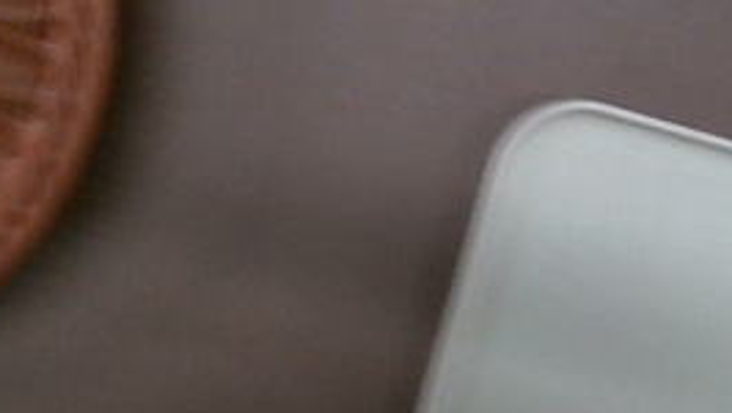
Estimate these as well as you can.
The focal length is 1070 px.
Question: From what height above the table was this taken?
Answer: 41.8 cm

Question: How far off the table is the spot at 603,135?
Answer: 0.0 cm

